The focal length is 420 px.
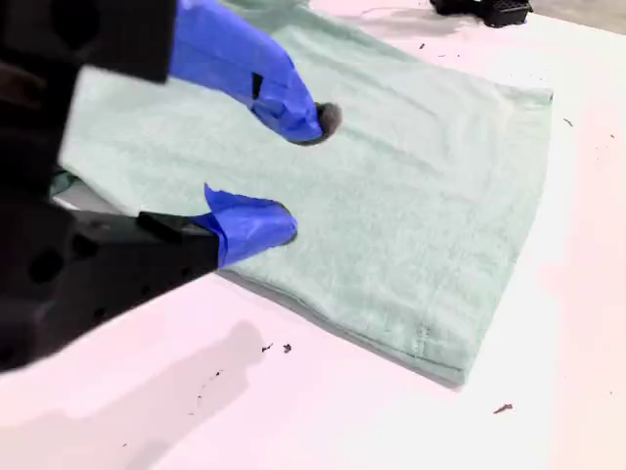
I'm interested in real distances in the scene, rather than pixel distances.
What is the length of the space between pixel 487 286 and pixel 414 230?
3.6 centimetres

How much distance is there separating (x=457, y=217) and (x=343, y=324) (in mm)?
76

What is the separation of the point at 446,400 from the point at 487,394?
1.3cm

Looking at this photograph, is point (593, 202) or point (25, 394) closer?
point (25, 394)

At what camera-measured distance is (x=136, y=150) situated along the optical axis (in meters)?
0.195

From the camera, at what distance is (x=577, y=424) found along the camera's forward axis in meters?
0.123

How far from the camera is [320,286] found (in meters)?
0.146

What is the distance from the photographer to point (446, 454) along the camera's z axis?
11.4 centimetres

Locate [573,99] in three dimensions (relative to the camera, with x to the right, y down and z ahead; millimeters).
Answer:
(156, -91, 281)

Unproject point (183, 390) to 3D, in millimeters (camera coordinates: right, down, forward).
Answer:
(-42, 51, 120)

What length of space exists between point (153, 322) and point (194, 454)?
0.148 feet

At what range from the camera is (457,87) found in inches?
10.63

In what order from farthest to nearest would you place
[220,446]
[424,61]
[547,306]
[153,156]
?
[424,61] → [153,156] → [547,306] → [220,446]

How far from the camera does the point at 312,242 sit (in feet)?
0.532

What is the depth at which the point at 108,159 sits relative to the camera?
18.9 centimetres

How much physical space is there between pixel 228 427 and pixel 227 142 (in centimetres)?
13.9

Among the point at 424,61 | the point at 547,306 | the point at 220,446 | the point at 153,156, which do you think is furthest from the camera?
the point at 424,61

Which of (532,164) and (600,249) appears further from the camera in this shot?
(532,164)

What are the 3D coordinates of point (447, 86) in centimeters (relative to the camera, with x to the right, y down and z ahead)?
(7.2, -9.8, 27.0)

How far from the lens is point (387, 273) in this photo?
5.99 inches

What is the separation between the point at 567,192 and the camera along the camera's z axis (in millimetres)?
204

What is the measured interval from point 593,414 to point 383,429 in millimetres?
62

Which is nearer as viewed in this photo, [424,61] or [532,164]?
[532,164]
